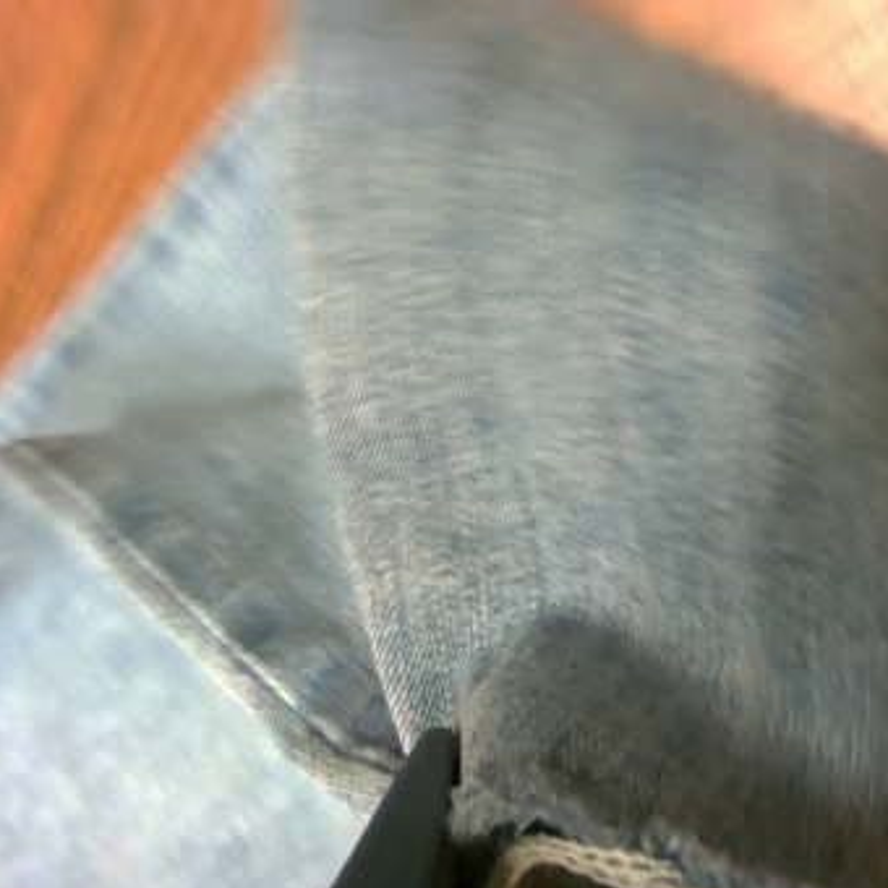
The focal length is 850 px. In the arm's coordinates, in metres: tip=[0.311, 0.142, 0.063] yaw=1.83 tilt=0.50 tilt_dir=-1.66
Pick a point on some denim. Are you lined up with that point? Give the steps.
Denim: at (583, 429)
Going straight down, the gripper lands at: (660, 572)
Error right in the picture ~ -0.015 m
Error up in the picture ~ 0.025 m
Picture right, in the arm's axes = (cos(yaw), sin(yaw)) = (cos(1.83), sin(1.83)) = (-0.256, 0.967)
Picture up, in the arm's axes = (-sin(yaw), cos(yaw)) = (-0.967, -0.256)
Move = error right * picture right + error up * picture up = -0.015 * (-0.256, 0.967) + 0.025 * (-0.967, -0.256) = (-0.020, -0.021) m
Goal = tip + move = (0.311, 0.142) + (-0.020, -0.021) = (0.291, 0.121) m
Length of the move = sqrt((-0.020)**2 + (-0.021)**2) = 0.029 m
Lined up (within 0.02 m)? 0.029 >= 0.02, so no
